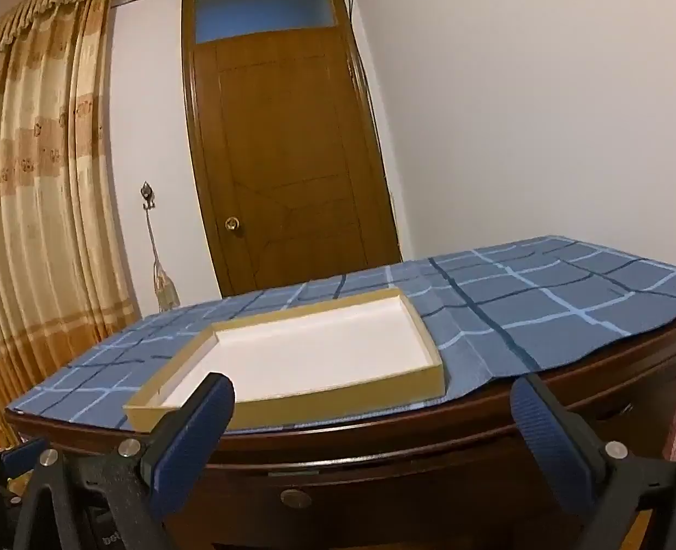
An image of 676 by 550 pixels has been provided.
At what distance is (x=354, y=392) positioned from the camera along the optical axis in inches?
10.51

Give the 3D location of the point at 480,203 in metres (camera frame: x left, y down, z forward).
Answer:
(-0.485, -0.247, 1.059)

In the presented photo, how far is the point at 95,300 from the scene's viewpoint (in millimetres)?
1223

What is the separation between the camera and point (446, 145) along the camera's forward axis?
1.172 m

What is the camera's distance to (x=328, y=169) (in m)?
1.617

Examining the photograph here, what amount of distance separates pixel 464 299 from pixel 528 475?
0.976 feet

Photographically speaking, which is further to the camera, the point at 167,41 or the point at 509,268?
the point at 167,41

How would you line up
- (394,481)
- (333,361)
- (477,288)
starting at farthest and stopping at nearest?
1. (477,288)
2. (333,361)
3. (394,481)

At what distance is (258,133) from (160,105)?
1.786 feet

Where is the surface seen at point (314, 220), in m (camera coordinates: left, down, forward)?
(0.117, -0.265, 1.633)

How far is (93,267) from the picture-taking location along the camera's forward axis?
3.938 feet

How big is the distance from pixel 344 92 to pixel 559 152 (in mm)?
1241

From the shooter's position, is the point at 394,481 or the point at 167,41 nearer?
the point at 394,481

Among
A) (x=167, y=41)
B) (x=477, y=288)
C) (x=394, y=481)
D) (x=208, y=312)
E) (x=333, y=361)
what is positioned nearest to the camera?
(x=394, y=481)

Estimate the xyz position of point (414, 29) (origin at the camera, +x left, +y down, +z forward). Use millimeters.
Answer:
(-291, -1025, 1096)

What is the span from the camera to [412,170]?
4.912 feet

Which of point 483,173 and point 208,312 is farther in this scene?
point 483,173

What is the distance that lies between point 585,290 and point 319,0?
2.010 meters

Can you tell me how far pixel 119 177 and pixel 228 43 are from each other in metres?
0.864

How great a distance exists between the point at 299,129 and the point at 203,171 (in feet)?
1.670

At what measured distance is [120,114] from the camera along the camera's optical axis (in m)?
1.271

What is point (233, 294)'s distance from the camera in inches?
61.67

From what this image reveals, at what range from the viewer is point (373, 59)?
1.541m
